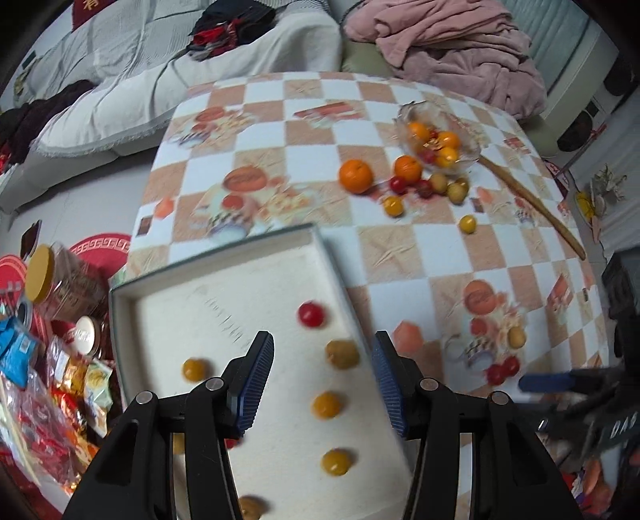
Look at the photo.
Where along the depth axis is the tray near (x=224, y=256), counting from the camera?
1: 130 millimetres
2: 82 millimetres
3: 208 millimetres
3: 208 millimetres
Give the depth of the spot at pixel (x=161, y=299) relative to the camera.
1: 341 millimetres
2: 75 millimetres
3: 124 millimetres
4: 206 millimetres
4: 206 millimetres
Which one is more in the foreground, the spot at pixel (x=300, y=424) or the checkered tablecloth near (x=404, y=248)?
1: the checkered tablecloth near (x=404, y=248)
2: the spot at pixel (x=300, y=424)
2: the spot at pixel (x=300, y=424)
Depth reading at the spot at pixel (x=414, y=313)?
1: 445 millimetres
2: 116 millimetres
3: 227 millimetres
3: 227 millimetres
